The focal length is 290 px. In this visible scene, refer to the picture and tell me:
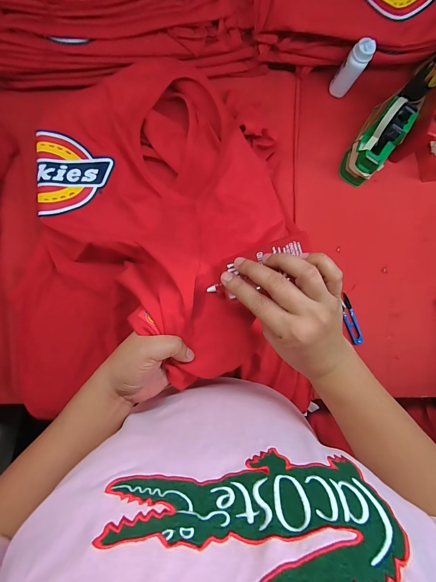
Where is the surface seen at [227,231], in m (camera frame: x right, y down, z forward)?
(0.014, -0.089, 0.439)

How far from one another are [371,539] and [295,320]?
160mm

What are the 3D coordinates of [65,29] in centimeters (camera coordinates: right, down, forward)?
(-24.6, -42.4, 47.3)

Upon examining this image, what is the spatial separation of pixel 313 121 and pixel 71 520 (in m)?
0.71

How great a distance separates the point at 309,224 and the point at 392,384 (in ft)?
1.19

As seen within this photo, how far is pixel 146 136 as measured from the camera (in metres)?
0.51

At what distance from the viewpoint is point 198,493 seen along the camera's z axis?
0.695ft

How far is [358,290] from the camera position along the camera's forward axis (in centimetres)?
59.2

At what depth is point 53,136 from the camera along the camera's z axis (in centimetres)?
47.6

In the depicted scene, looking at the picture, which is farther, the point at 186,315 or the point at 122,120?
the point at 122,120

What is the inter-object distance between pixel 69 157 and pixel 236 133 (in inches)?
11.04

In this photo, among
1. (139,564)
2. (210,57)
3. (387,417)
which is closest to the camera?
(139,564)

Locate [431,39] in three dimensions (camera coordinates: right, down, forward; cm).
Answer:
(38.6, -45.6, 52.9)

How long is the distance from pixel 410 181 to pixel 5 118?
78.5 centimetres

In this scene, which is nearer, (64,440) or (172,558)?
(172,558)

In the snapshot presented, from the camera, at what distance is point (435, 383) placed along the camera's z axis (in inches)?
23.58

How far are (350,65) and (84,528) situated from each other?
737 mm

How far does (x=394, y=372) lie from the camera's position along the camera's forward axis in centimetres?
58.9

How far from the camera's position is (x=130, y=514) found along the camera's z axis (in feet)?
0.63

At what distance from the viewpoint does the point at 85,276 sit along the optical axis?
0.51 meters

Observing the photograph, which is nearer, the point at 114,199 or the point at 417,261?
the point at 114,199

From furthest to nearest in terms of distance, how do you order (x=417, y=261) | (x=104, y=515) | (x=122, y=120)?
(x=417, y=261), (x=122, y=120), (x=104, y=515)

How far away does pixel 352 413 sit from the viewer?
31.3 cm
